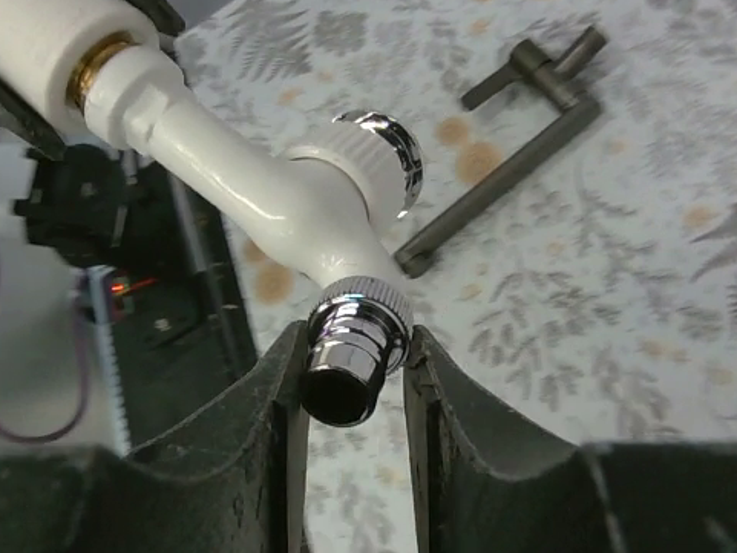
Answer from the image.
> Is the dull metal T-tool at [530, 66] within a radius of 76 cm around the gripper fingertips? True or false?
true
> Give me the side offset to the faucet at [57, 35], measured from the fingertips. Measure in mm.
left: 68 mm
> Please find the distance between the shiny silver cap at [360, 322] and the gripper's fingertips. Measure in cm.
2.5 cm
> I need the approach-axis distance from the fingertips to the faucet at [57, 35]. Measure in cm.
4.8 cm
